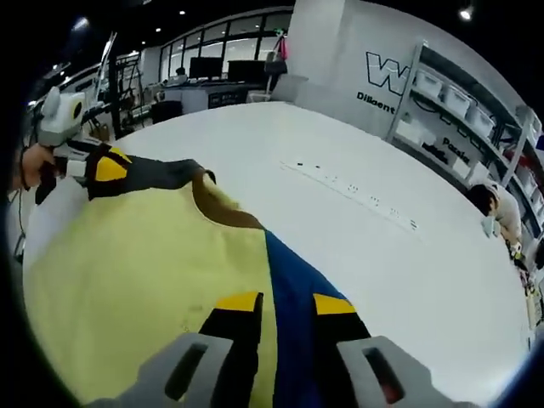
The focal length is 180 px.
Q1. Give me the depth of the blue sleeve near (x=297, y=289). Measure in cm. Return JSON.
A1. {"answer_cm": 12.9}

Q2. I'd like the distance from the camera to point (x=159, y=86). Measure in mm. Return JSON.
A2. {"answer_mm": 2965}

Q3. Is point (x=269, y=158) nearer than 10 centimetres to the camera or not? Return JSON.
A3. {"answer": false}

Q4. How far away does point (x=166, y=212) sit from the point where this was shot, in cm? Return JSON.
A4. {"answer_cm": 17.5}

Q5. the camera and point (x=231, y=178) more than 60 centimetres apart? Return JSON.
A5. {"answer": false}

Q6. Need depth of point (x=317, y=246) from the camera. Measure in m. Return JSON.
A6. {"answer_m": 0.186}

